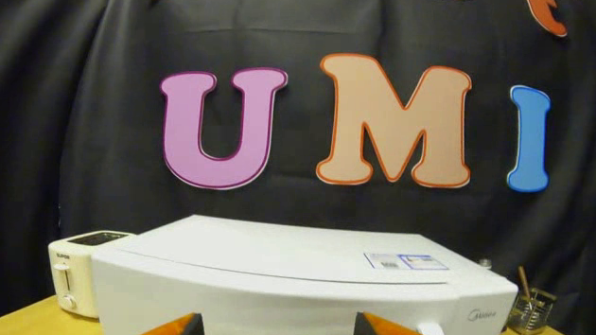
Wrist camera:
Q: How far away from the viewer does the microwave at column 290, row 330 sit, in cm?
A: Approx. 19.7 centimetres
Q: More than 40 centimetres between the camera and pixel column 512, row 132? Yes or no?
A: Yes
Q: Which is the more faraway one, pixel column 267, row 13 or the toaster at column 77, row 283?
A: Pixel column 267, row 13
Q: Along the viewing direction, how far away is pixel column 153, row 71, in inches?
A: Approx. 27.1 inches
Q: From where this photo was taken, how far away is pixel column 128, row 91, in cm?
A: Approx. 69.0 centimetres
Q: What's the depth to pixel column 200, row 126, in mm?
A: Approx. 663 millimetres
